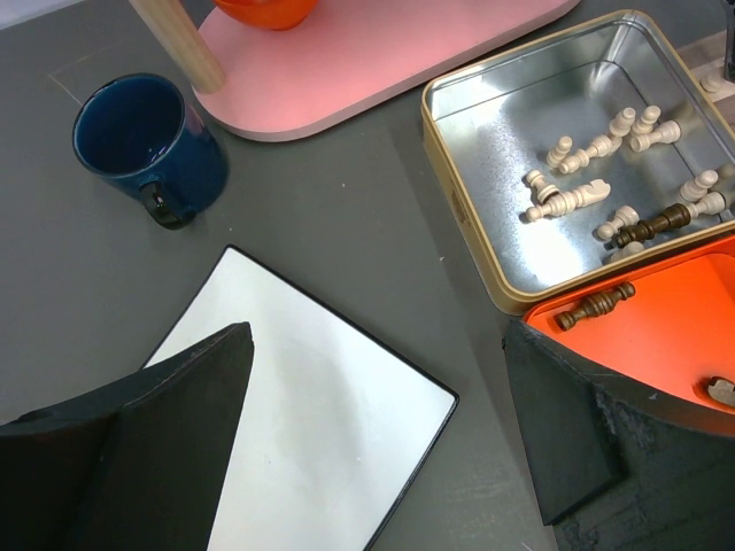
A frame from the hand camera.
> In this picture, how far from the camera is the spot at 151,441 (mm)? Leave out the unit.
85
> Measure the spot at 284,434 to the spot at 447,268, straight line. (Unit: mm) Leave out the unit.
174
> Where along the depth axis is the spot at 284,434, counting from the camera (mm)? Leave out the unit.
320
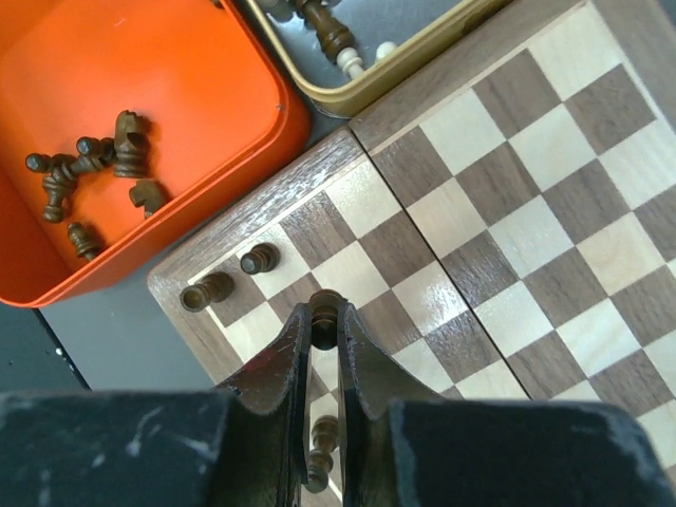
> In this picture, how far from the camera is the spot at 587,242 (mm)? Leave out the unit.
199
> Measure the spot at 59,263 to the spot at 587,242, straight line. (Unit: mm) Leave out the unit.
302
> Where along the depth axis is the spot at 59,263, counting from the camera (mm)? Leave out the unit.
258
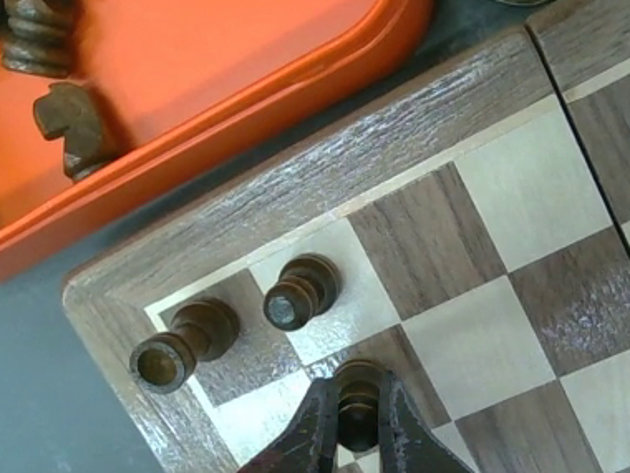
> In this picture, how far from the camera is the spot at 95,385 (mm)? Leave out the unit.
219
> Measure the spot at 269,178 to the spot at 229,196, straight line. (Unit: mm) Leave out the unit.
12
> Where along the depth axis is the spot at 184,20, counting from the camera (mm)? Leave out the unit.
189
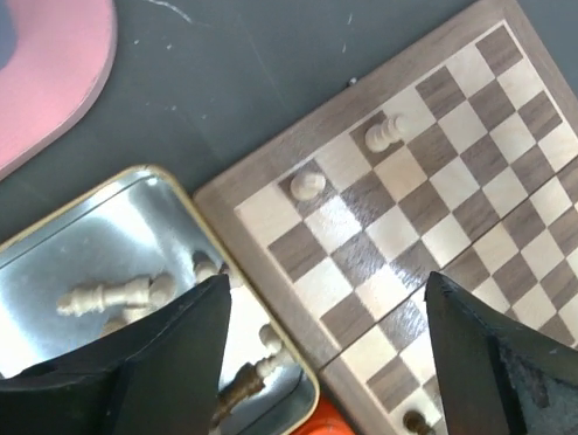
> In this picture, how far from the camera is the spot at 487,398 (mm)? Leave out the unit.
86
> Measure the spot at 47,56 to the spot at 258,173, straight line. (Unit: mm) Leave out the unit.
142
> Where along the depth axis is the spot at 361,117, counting from the camera (mm)? Leave out the unit.
318
